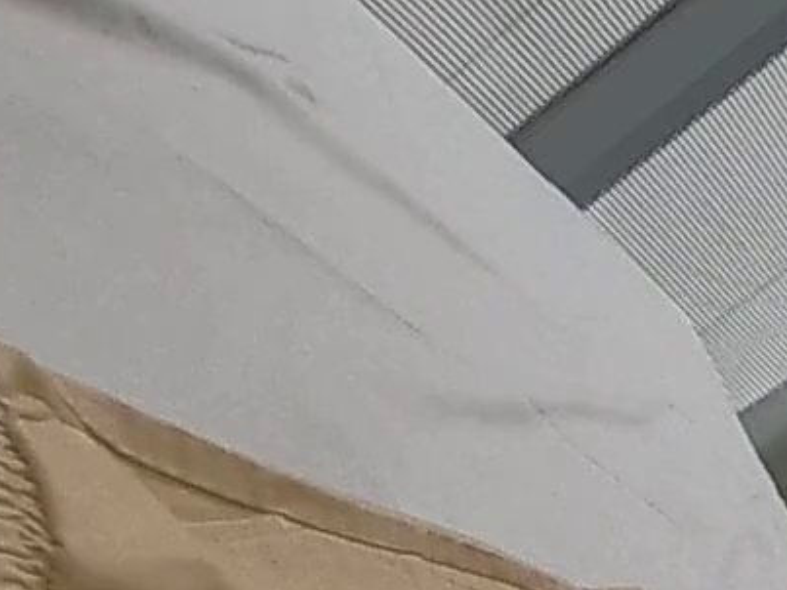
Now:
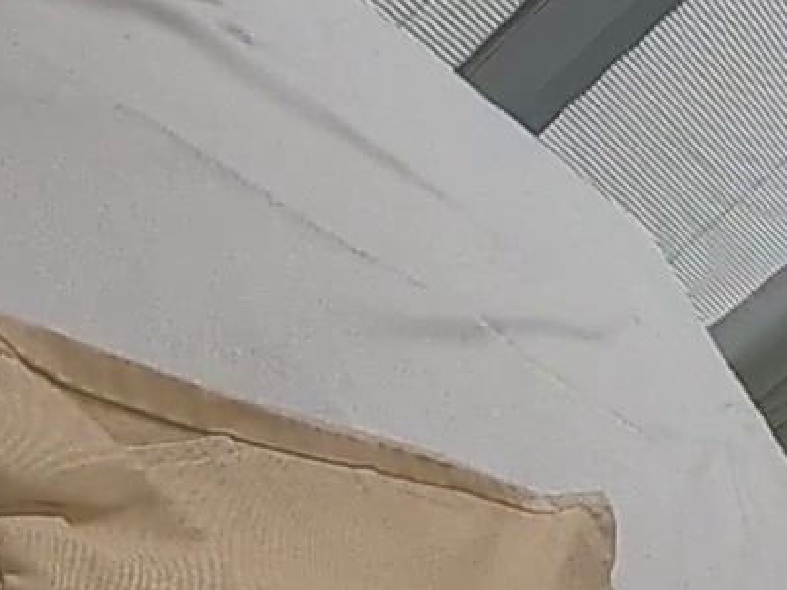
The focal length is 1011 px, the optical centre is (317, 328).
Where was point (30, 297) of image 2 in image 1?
[92, 360]
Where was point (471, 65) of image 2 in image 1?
[521, 137]
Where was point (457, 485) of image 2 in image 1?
[498, 574]
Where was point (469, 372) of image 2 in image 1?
[512, 456]
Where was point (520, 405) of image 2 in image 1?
[559, 492]
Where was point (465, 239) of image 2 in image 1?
[511, 317]
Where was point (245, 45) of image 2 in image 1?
[307, 107]
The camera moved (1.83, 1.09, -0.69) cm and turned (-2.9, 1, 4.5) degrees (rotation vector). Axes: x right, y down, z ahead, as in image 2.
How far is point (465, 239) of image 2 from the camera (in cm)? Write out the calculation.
In image 1: (511, 317)
Lens distortion: small
Corrected for the turn = (511, 317) rotated by (2.9, -1, -4.5) degrees = (490, 251)
Disparity in x = 490 - 465 = 25 px
Pixels from centre = 490 - 317 = 173 px
Depth = (focal length * move right - pixels from centre * move ahead) / disparity = (1011 * 1.83 - 173 * (-0.69)) / 25 = (1850.13 - (-119.37)) / 25 = 1969.5 / 25 = 78.8 cm
